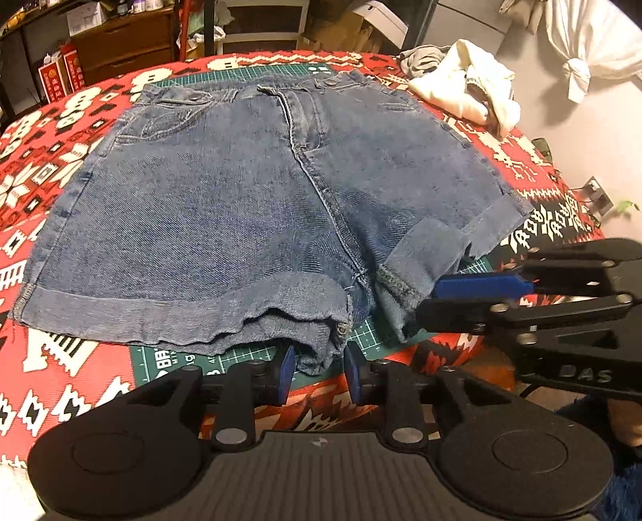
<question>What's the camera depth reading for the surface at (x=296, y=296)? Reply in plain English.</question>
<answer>Estimated at 6.4 in.</answer>
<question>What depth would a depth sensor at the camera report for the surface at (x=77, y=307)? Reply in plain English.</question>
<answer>The camera is 6.5 in from the surface at (x=77, y=307).</answer>
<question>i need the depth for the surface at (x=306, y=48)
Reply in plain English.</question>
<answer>Somewhere near 46.5 in.</answer>
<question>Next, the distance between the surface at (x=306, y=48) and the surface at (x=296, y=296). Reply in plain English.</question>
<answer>Somewhere around 61.4 in.</answer>
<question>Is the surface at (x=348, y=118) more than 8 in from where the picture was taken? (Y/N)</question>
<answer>Y</answer>
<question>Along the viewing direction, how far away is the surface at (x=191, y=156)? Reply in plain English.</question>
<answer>The depth is 9.5 in.</answer>
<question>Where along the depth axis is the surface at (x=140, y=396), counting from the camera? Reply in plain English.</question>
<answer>Approximately 2.9 in.</answer>
